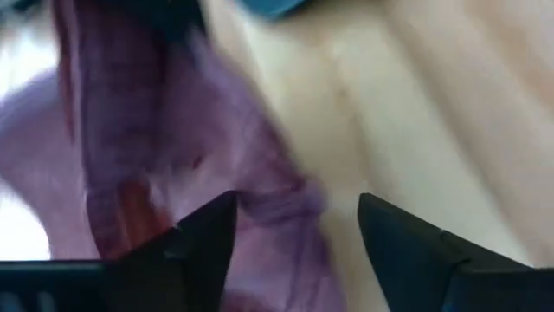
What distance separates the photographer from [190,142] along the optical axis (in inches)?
7.65

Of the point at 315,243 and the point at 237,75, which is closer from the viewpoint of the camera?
the point at 315,243

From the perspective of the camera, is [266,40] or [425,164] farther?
[266,40]

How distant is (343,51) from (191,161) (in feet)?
0.42

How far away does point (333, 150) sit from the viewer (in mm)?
172

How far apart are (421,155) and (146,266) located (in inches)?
5.90

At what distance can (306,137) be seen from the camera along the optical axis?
0.18m

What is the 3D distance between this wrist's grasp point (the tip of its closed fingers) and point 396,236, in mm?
38

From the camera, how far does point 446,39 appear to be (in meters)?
0.17

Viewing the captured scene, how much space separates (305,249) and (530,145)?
129mm

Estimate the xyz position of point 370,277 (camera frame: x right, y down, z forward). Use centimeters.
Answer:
(4.8, 6.2, 14.6)

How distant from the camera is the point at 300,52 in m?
0.20

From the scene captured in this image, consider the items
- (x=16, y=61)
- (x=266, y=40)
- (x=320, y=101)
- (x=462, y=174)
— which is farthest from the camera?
(x=16, y=61)

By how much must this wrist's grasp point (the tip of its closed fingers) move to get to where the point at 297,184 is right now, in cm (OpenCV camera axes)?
(0.1, -0.4, 6.0)

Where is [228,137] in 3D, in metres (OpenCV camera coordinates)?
(-0.034, -0.014, 0.187)

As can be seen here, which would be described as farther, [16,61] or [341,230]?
[16,61]

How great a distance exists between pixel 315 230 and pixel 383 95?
0.09m

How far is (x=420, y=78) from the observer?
16.9cm

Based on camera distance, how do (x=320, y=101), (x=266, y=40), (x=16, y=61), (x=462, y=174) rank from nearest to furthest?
(x=462, y=174)
(x=320, y=101)
(x=266, y=40)
(x=16, y=61)

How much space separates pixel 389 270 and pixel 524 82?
0.14 metres

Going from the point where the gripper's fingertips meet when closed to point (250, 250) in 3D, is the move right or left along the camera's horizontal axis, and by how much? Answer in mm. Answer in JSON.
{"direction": "left", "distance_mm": 27}

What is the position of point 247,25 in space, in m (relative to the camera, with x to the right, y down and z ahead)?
(-0.025, -0.105, 0.221)

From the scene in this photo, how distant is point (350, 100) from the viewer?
0.585 ft

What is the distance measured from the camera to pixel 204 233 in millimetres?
71

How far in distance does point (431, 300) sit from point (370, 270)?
0.09 meters

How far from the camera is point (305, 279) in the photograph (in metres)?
0.15

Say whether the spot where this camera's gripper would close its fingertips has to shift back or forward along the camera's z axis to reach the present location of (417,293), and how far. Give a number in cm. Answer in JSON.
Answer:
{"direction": "back", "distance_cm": 4.0}
